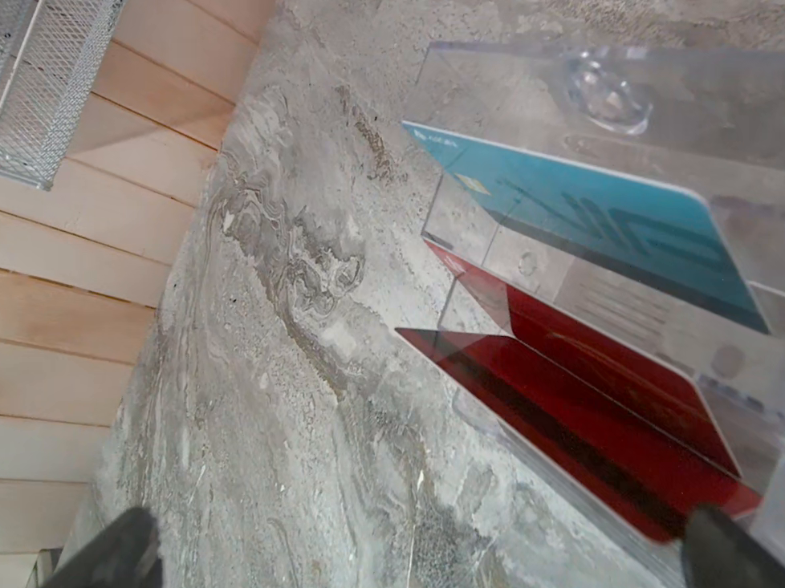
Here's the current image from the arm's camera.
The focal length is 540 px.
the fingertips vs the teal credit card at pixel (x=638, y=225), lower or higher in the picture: lower
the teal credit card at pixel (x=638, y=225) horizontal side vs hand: right
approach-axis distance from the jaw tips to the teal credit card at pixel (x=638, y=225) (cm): 3.2
